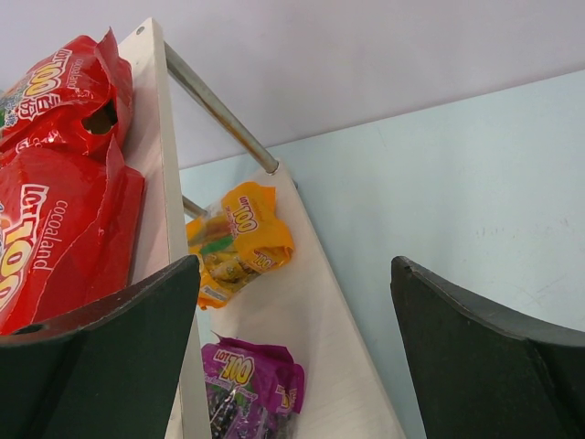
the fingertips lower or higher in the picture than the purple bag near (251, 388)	Higher.
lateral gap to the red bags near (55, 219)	Left: 5 in.
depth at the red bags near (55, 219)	7 in.
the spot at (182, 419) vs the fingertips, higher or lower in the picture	Lower.
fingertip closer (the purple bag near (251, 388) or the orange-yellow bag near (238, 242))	The purple bag.
